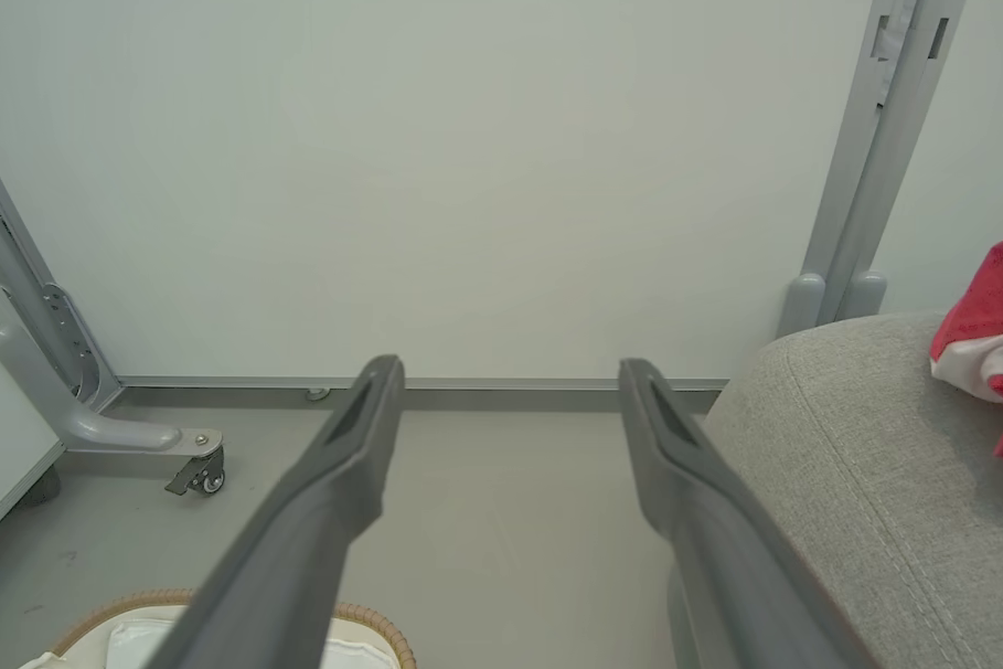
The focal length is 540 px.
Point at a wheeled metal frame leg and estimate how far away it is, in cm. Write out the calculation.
Position in the image: (87, 431)
Opposite edges: (8, 369), (223, 482)
Span in pixels = √((223 − 8)² + (482 − 369)²) = 243 px
Physical span ≈ 27.8 cm
Depth = focal length × physical span ÷ span in pixels = 540 × 27.8 ÷ 243 = 61.8 cm
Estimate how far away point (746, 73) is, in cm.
51.1
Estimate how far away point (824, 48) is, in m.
0.493
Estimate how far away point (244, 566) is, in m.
0.067
